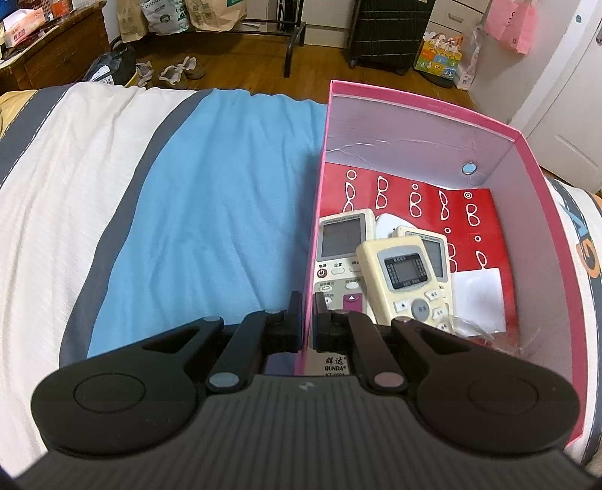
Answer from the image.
For this image, determine the depth of the surface at (250, 231). No need to be exact.
=> roughly 10 inches
For this image, determine the depth of the bedsheet at (210, 196). No need to be exact.
=> roughly 11 inches
For this image, determine the depth of the red card at (477, 211). No need to be exact.
=> roughly 10 inches
For this image, determine the depth of the pink box at (432, 124). No need to be exact.
=> roughly 9 inches
For this image, determine the depth of the surface at (399, 275). No need to be exact.
=> roughly 7 inches
For this image, determine the depth of the surface at (189, 73). No need to be exact.
=> roughly 40 inches
distance from the bedsheet at (210, 196) to the red card at (477, 211)? No need to be exact.
=> roughly 11 inches
